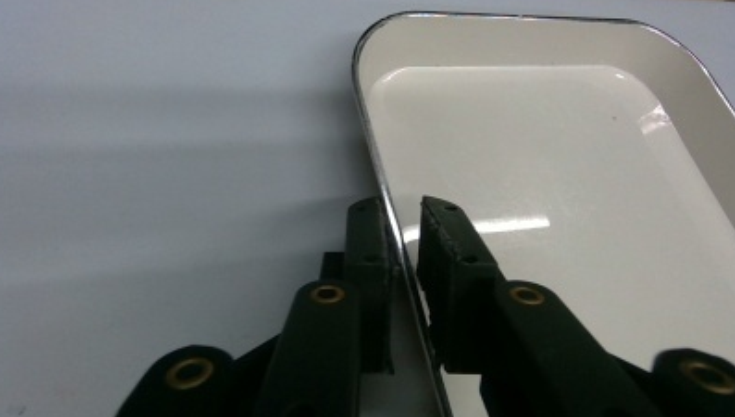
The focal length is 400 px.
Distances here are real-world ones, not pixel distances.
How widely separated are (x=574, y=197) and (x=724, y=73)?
0.149m

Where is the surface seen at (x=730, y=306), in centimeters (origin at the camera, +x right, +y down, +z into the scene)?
(13.0, 3.5, 14.4)

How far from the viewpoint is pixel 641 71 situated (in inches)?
6.93

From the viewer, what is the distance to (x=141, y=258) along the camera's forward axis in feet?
0.345

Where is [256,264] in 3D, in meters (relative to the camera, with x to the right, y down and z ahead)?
(-0.031, 0.015, 0.112)

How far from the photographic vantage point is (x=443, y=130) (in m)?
0.141

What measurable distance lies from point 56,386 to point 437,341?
0.086 meters

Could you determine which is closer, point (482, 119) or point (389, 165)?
point (389, 165)

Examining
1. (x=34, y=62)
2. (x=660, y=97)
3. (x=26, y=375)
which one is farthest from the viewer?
(x=660, y=97)

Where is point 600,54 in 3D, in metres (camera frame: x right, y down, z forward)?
(0.100, -0.066, 0.172)

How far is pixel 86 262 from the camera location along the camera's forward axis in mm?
102

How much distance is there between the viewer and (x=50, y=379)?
0.296 feet

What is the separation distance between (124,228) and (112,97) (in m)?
0.044

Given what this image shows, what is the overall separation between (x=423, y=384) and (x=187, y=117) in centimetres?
10.3

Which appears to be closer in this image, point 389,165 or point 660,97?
point 389,165

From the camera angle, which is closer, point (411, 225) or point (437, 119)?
point (411, 225)

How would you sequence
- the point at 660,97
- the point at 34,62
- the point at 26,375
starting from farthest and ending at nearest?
the point at 660,97, the point at 34,62, the point at 26,375

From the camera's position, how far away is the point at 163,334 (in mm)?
99

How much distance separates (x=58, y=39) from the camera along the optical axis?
125mm

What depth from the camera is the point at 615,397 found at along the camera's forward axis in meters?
0.046

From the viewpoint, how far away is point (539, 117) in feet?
0.524

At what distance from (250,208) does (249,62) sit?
5.6cm

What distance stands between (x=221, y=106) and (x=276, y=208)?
4.0cm
